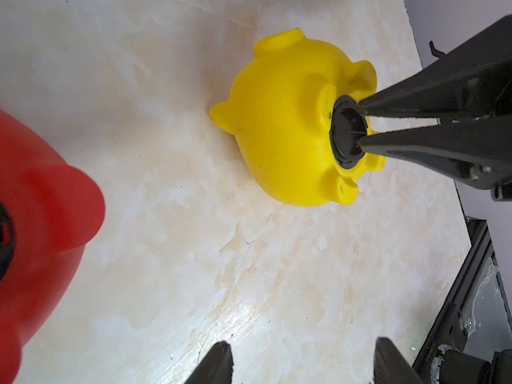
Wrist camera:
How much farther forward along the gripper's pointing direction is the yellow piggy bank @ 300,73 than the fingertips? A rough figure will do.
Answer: About 13 centimetres.
